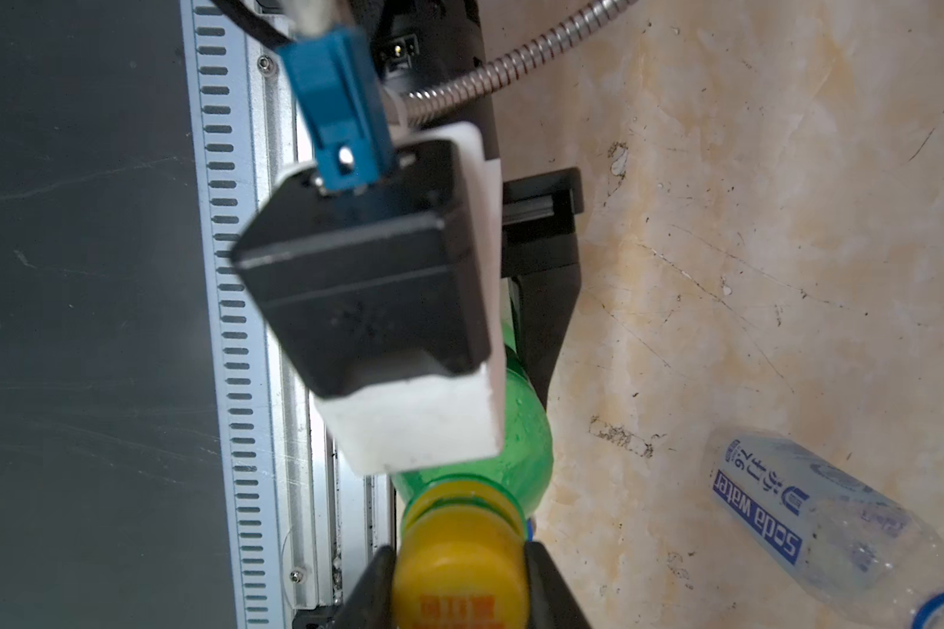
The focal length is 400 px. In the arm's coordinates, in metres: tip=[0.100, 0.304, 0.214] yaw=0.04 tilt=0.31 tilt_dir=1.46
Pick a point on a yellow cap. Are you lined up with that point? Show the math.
Yellow cap: at (459, 569)
Going straight down, the gripper lands at: (463, 573)
Offset right in the picture ≈ -0.002 m
Offset up in the picture ≈ 0.012 m
Picture right, in the arm's axes = (cos(yaw), sin(yaw)) = (cos(0.04), sin(0.04)) = (0.999, 0.040)
Picture up, in the arm's axes = (-sin(yaw), cos(yaw)) = (-0.040, 0.999)
Move = offset right · picture right + offset up · picture up = -0.002 · (0.999, 0.040) + 0.012 · (-0.040, 0.999) = (-0.002, 0.012) m
Target = tip + move = (0.100, 0.304) + (-0.002, 0.012) = (0.098, 0.316) m
Length of the move = √((-0.002)² + 0.012²) = 0.012 m
Lined up (within 0.02 m)? 0.012 < 0.02, so yes
